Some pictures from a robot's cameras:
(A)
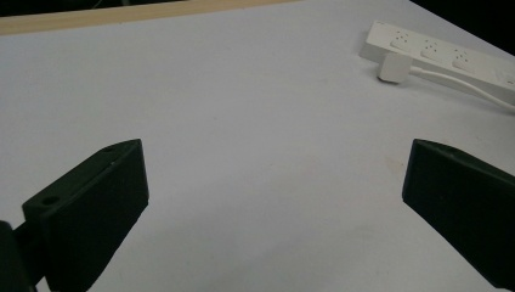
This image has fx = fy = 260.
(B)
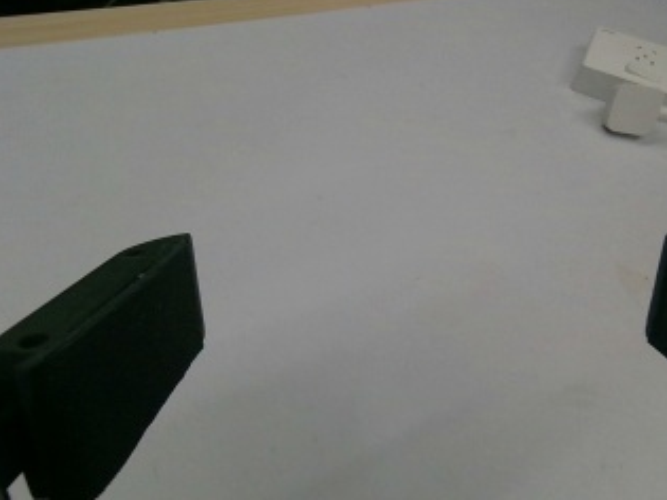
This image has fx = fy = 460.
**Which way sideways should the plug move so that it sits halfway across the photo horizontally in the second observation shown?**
left

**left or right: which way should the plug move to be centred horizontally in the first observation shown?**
left

